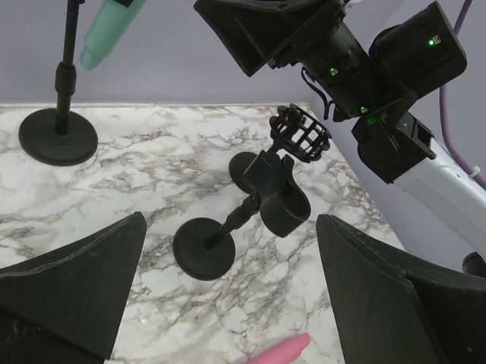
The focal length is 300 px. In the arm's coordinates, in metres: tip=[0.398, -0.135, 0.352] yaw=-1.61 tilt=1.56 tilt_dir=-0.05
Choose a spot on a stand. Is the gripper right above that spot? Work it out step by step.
Stand: pixel (56, 136)
Spot straight below the gripper: (117, 344)
Error right in the image ≈ -0.169 m
Error up in the image ≈ 0.273 m
Image right, in the arm's axes = (cos(yaw), sin(yaw)) = (cos(-1.61), sin(-1.61)) = (-0.039, -0.999)
Image up, in the arm's axes = (-sin(yaw), cos(yaw)) = (0.999, -0.039)
Move = error right × image right + error up × image up = -0.169 × (-0.039, -0.999) + 0.273 × (0.999, -0.039) = (0.279, 0.158) m
Goal = tip + move = (0.398, -0.135) + (0.279, 0.158) = (0.677, 0.023) m
Length of the move = √(0.279² + 0.158²) = 0.321 m
Lined up (within 0.02 m)? 0.321 ≥ 0.02, so no
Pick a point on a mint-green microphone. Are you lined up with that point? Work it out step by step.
Mint-green microphone: pixel (117, 14)
Spot straight below the gripper: (117, 344)
Error right in the image ≈ -0.113 m
Error up in the image ≈ 0.259 m
Image right, in the arm's axes = (cos(yaw), sin(yaw)) = (cos(-1.61), sin(-1.61)) = (-0.039, -0.999)
Image up, in the arm's axes = (-sin(yaw), cos(yaw)) = (0.999, -0.039)
Move = error right × image right + error up × image up = -0.113 × (-0.039, -0.999) + 0.259 × (0.999, -0.039) = (0.263, 0.103) m
Goal = tip + move = (0.398, -0.135) + (0.263, 0.103) = (0.661, -0.032) m
Length of the move = √(0.263² + 0.103²) = 0.282 m
Lined up (within 0.02 m)? 0.282 ≥ 0.02, so no
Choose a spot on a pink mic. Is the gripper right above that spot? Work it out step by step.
Pink mic: pixel (287, 350)
Spot straight below the gripper: (117, 344)
Error right in the image ≈ 0.247 m
Error up in the image ≈ 0.010 m, after correcting for the viewing angle (in raw pixels, the point is below the landing spot)
Image right, in the arm's axes = (cos(yaw), sin(yaw)) = (cos(-1.61), sin(-1.61)) = (-0.039, -0.999)
Image up, in the arm's axes = (-sin(yaw), cos(yaw)) = (0.999, -0.039)
Move = error right × image right + error up × image up = 0.247 × (-0.039, -0.999) + 0.010 × (0.999, -0.039) = (0.000, -0.247) m
Goal = tip + move = (0.398, -0.135) + (0.000, -0.247) = (0.398, -0.382) m
Length of the move = √(0.000² + (-0.247)²) = 0.247 m
Lined up (within 0.02 m)? 0.247 ≥ 0.02, so no
